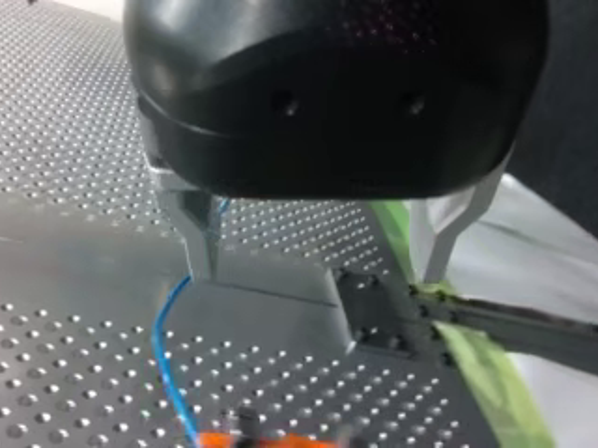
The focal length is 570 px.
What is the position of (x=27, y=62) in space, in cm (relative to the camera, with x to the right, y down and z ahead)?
(-33.8, -20.1, 70.0)

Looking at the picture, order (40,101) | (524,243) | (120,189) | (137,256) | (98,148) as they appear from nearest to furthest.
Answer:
1. (137,256)
2. (120,189)
3. (98,148)
4. (40,101)
5. (524,243)

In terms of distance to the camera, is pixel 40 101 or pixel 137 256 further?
pixel 40 101

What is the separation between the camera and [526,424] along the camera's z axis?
1.368ft

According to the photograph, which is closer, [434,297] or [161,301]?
[161,301]

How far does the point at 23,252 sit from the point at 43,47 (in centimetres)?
47.9

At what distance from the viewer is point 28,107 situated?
1.956ft

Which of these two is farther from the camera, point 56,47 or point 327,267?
point 56,47

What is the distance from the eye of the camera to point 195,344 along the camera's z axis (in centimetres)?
37.4

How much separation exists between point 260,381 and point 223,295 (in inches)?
3.44

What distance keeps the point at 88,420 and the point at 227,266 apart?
19.0cm

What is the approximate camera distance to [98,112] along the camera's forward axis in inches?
25.24

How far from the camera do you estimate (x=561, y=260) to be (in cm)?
72.1

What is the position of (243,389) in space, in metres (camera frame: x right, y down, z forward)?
(-0.035, 0.104, 0.353)

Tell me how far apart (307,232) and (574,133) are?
607mm

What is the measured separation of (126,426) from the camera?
302mm

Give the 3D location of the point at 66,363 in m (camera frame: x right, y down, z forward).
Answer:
(-0.136, 0.081, 0.325)

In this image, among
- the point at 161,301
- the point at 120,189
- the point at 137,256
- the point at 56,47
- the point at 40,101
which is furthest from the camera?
the point at 56,47

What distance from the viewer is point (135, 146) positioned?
1.970ft

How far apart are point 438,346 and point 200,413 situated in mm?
222

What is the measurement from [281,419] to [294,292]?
13.7 centimetres

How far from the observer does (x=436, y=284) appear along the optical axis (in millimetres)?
553

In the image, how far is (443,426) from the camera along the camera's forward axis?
38.6 centimetres
